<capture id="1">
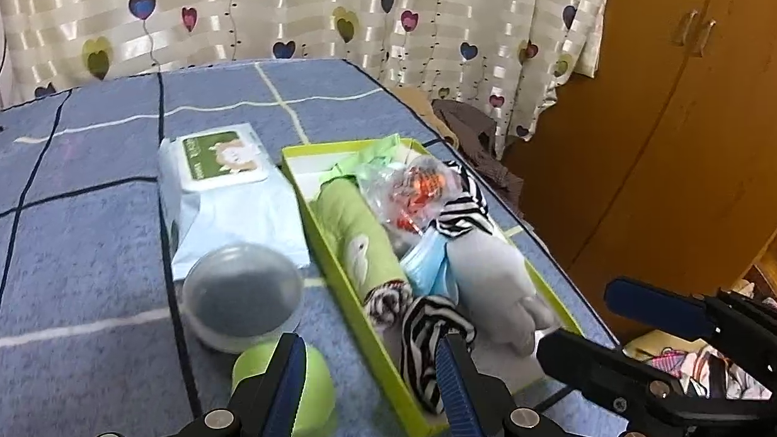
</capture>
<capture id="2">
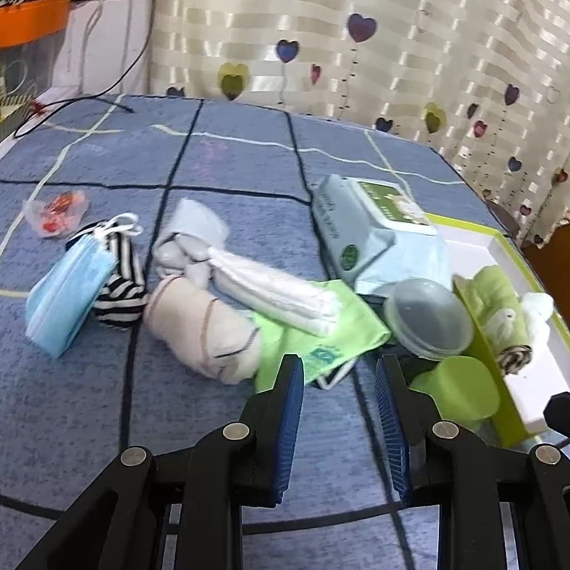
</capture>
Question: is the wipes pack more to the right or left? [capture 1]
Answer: left

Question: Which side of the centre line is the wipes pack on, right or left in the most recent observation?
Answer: right

